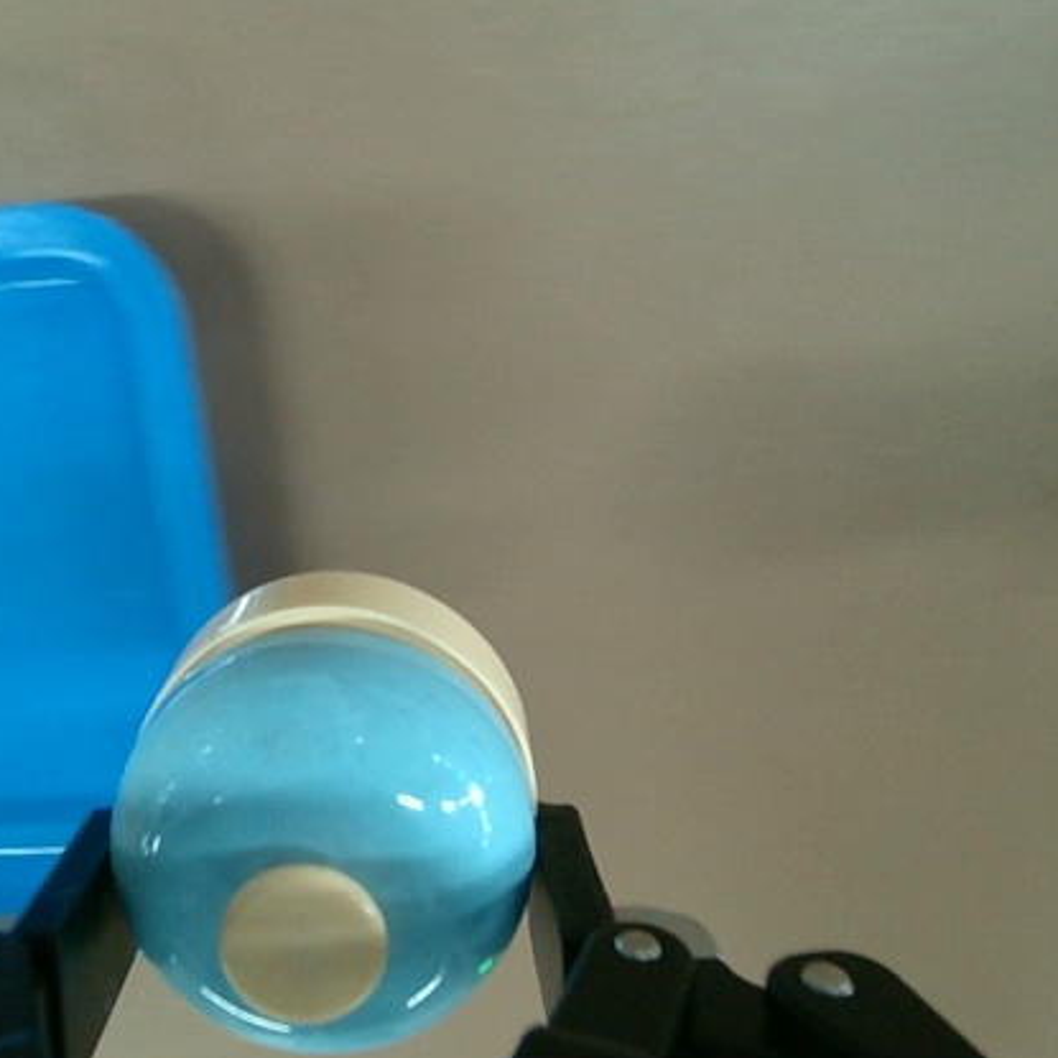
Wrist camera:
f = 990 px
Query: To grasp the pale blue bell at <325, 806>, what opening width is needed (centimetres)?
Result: 5.8cm
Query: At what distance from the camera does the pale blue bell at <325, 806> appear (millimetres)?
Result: 120mm
